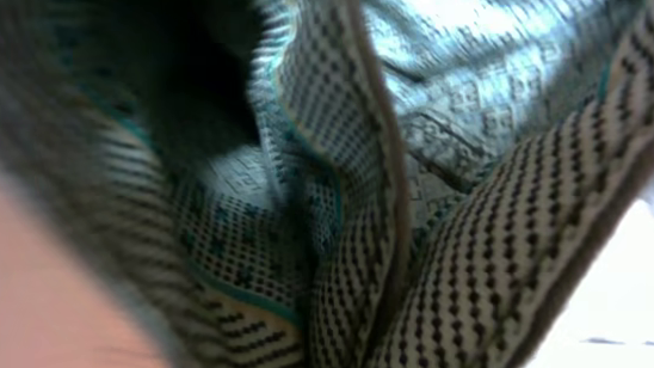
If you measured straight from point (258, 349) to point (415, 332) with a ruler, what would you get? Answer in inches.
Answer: Roughly 1.2 in in a straight line.
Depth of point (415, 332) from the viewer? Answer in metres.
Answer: That's 0.066 m.
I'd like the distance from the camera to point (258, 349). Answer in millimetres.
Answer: The depth is 73 mm.
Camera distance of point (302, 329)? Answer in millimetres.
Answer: I'd estimate 84 mm.
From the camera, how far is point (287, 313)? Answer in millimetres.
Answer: I'd estimate 86 mm.
